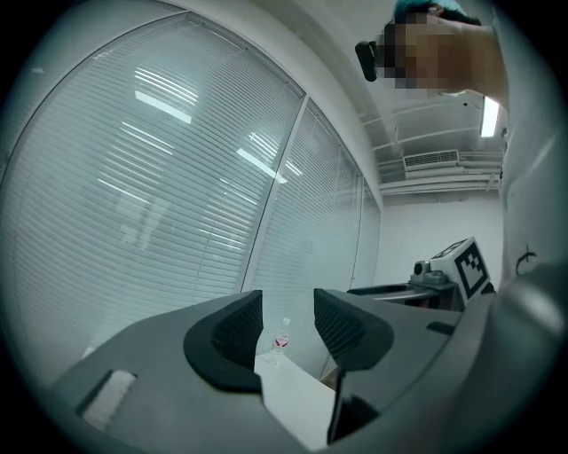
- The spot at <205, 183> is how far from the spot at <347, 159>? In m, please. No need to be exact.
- 1.34 m
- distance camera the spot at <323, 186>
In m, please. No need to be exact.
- 0.89 m
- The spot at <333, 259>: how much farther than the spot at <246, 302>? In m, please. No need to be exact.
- 0.87 m
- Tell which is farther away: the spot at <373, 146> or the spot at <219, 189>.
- the spot at <373, 146>
